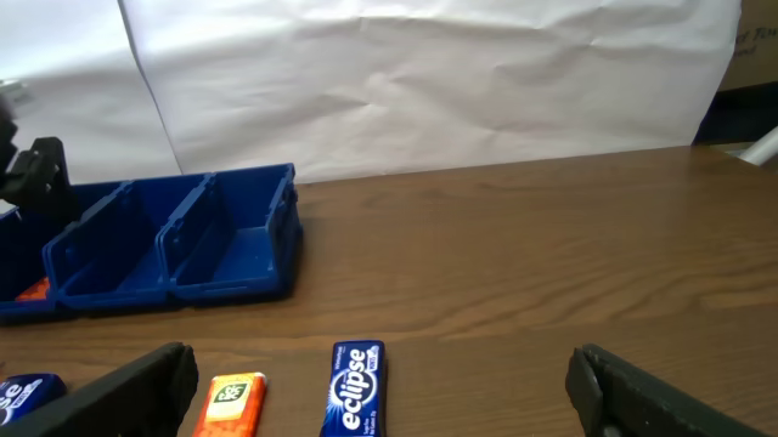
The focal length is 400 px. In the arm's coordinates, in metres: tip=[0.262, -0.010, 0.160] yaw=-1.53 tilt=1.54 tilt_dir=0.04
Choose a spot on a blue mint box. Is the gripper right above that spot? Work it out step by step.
Blue mint box: pixel (355, 414)
Where the gripper would land: below the picture
Gap right in the picture: about -0.035 m
Gap up in the picture: about 0.081 m
Picture right, in the arm's axes = (cos(yaw), sin(yaw)) = (cos(-1.53), sin(-1.53)) = (0.041, -0.999)
Picture up, in the arm's axes = (-sin(yaw), cos(yaw)) = (0.999, 0.041)
Move = gap right * picture right + gap up * picture up = -0.035 * (0.041, -0.999) + 0.081 * (0.999, 0.041) = (0.079, 0.038) m
Goal = tip + move = (0.262, -0.010) + (0.079, 0.038) = (0.341, 0.028) m
Length of the move = sqrt(0.079^2 + 0.038^2) = 0.088 m
Lined up (within 0.02 m)? 0.088 >= 0.02, so no
